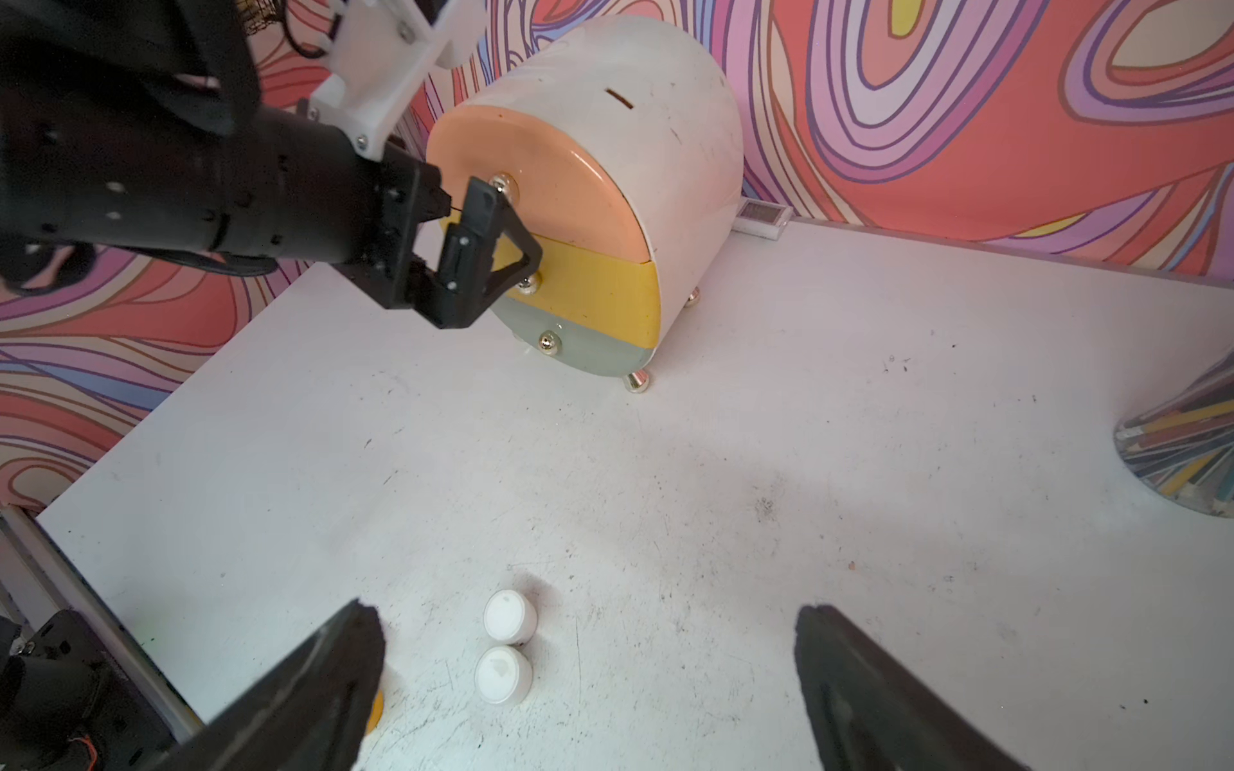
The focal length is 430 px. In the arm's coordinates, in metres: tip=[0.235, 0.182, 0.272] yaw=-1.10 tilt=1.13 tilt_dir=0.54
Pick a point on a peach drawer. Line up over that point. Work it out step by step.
Peach drawer: pixel (534, 180)
Where the gripper would land: (650, 710)
Offset right in the image ≈ -0.054 m
Offset up in the image ≈ 0.275 m
Image right, in the arm's axes = (cos(yaw), sin(yaw)) = (cos(-1.10), sin(-1.10)) = (0.454, -0.891)
Image up, in the arm's axes = (-sin(yaw), cos(yaw)) = (0.891, 0.454)
Move = offset right × image right + offset up × image up = -0.054 × (0.454, -0.891) + 0.275 × (0.891, 0.454) = (0.221, 0.173) m
Goal = tip + move = (0.235, 0.182) + (0.221, 0.173) = (0.456, 0.355) m
Distance to move = √(0.221² + 0.173²) = 0.281 m
Lined up before the move (within 0.02 m)? 0.281 ≥ 0.02, so no
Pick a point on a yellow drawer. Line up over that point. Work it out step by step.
Yellow drawer: pixel (600, 293)
Where the gripper would land: (650, 710)
Offset right in the image ≈ -0.017 m
Offset up in the image ≈ 0.247 m
Image right, in the arm's axes = (cos(yaw), sin(yaw)) = (cos(-1.10), sin(-1.10)) = (0.454, -0.891)
Image up, in the arm's axes = (-sin(yaw), cos(yaw)) = (0.891, 0.454)
Move = offset right × image right + offset up × image up = -0.017 × (0.454, -0.891) + 0.247 × (0.891, 0.454) = (0.212, 0.127) m
Goal = tip + move = (0.235, 0.182) + (0.212, 0.127) = (0.447, 0.309) m
Distance to move = √(0.212² + 0.127²) = 0.247 m
Lined up before the move (within 0.02 m)? 0.247 ≥ 0.02, so no
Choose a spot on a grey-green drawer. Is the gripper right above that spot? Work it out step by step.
Grey-green drawer: pixel (594, 349)
Where the gripper would land: (650, 710)
Offset right in the image ≈ -0.033 m
Offset up in the image ≈ 0.255 m
Image right, in the arm's axes = (cos(yaw), sin(yaw)) = (cos(-1.10), sin(-1.10)) = (0.454, -0.891)
Image up, in the arm's axes = (-sin(yaw), cos(yaw)) = (0.891, 0.454)
Move = offset right × image right + offset up × image up = -0.033 × (0.454, -0.891) + 0.255 × (0.891, 0.454) = (0.212, 0.145) m
Goal = tip + move = (0.235, 0.182) + (0.212, 0.145) = (0.447, 0.327) m
Distance to move = √(0.212² + 0.145²) = 0.257 m
Lined up (within 0.02 m)? 0.257 ≥ 0.02, so no
